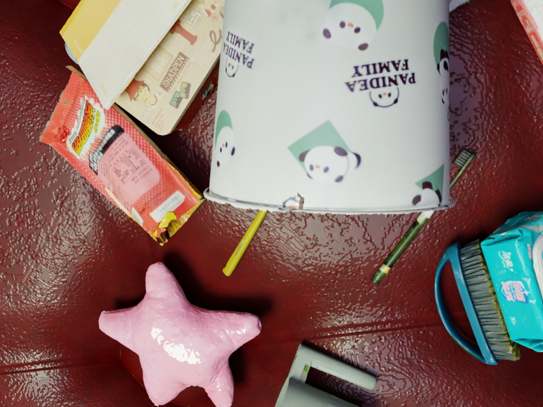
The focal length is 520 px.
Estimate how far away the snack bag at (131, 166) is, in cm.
60.7
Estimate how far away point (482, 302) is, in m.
0.55
